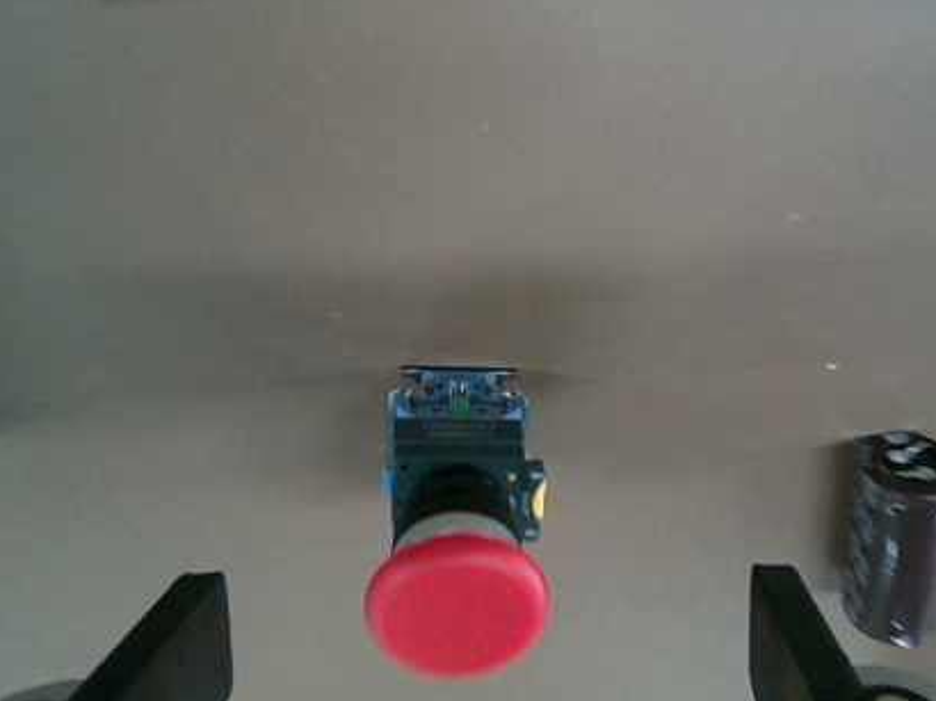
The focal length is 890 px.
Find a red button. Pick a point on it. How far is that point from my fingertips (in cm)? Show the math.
Where the fingertips would meet: at (494, 591), depth: about 16.4 cm
Red button: at (457, 601), depth: about 18.7 cm
Forward = object depth - fingertip depth = 18.7 - 16.4 = 2.3 cm
Right of the fingertips: about -0.9 cm
Down from the fingertips: about 1.1 cm
Distance = sqrt(forward^2 + right^2 + down^2) = sqrt(2.3^2 + (-0.9)^2 + 1.1^2) = 2.7 cm
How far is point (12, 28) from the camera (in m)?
0.20
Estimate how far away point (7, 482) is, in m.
0.25
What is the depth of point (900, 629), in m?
0.27
